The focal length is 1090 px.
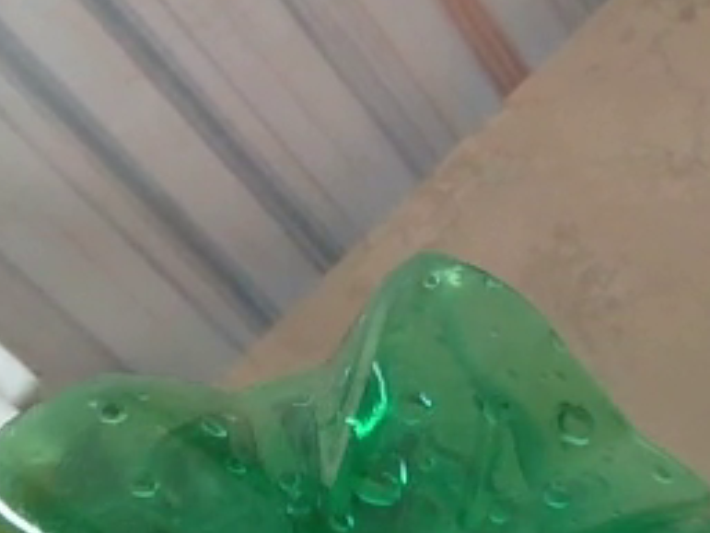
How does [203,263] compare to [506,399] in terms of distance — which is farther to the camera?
[203,263]

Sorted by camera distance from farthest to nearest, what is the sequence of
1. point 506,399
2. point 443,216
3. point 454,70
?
point 454,70 → point 443,216 → point 506,399

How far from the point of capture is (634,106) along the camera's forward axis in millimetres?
777

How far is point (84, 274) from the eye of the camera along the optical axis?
2.768 feet

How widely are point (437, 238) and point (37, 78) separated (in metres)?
0.310

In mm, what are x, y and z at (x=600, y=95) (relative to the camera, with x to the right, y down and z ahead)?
(186, -130, 807)

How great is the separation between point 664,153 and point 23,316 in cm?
48.4

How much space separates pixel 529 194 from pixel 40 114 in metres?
0.356

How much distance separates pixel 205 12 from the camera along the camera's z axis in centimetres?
80.4

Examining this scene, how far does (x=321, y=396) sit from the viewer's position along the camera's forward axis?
0.303ft

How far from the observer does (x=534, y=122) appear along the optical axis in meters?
0.831

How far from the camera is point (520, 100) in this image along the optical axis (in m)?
0.859

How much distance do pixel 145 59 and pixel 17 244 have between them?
164 millimetres

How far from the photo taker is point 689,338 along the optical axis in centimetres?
62.5

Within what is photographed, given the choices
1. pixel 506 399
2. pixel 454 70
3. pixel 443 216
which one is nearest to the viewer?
pixel 506 399

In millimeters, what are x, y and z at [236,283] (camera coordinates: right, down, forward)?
(-96, 12, 906)

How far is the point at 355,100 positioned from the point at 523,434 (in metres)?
0.814

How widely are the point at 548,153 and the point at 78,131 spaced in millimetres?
346

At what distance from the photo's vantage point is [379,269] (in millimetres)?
827

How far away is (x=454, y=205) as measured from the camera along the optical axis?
0.822m

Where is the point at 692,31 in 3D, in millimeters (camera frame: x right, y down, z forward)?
(254, -177, 795)

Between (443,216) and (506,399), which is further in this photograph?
(443,216)
